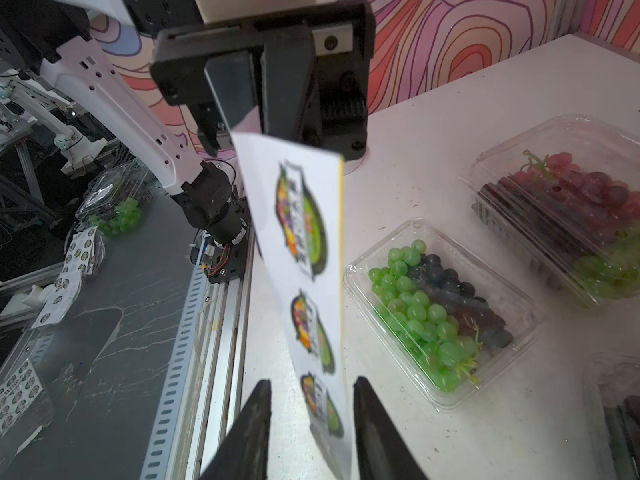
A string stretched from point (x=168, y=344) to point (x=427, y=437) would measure 40 cm.
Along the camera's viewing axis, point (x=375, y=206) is 47 cm out.
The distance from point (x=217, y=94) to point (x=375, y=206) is 39 cm.
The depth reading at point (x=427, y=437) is 27 cm.
